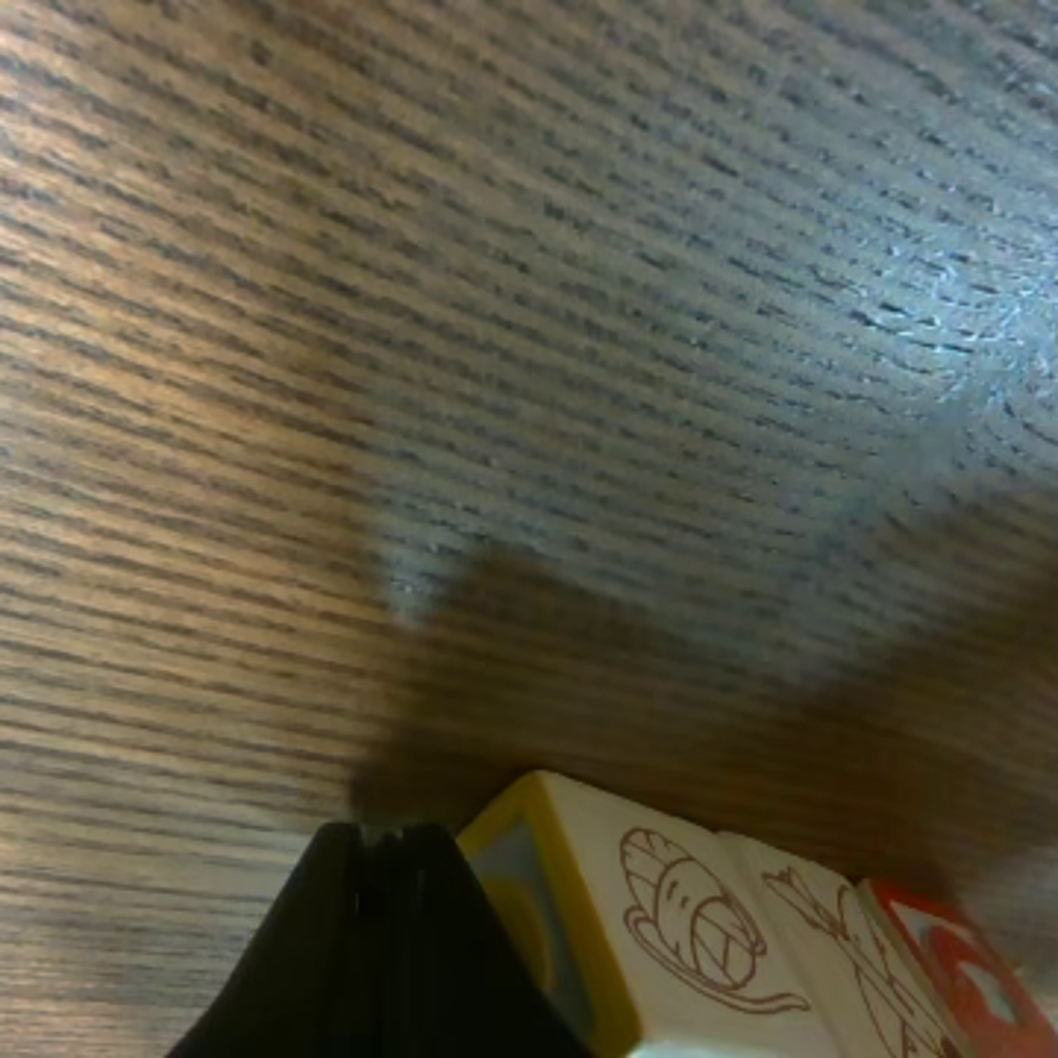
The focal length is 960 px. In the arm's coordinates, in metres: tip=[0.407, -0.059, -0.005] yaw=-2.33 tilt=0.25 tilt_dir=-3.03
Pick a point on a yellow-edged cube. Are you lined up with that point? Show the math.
Yellow-edged cube: pixel (630, 927)
Going straight down, the gripper lands at: (371, 802)
Error right in the picture ≈ 0.021 m
Error up in the picture ≈ 0.002 m
Picture right, in the arm's axes = (cos(yaw), sin(yaw)) = (cos(-2.33), sin(-2.33)) = (-0.688, -0.725)
Picture up, in the arm's axes = (-sin(yaw), cos(yaw)) = (0.725, -0.688)
Move = error right × picture right + error up × picture up = 0.021 × (-0.688, -0.725) + 0.002 × (0.725, -0.688) = (-0.013, -0.017) m
Target = tip + move = (0.407, -0.059) + (-0.013, -0.017) = (0.394, -0.076) m
Length of the move = √((-0.013)² + (-0.017)²) = 0.021 m
Lined up (within 0.02 m)? 0.021 ≥ 0.02, so no
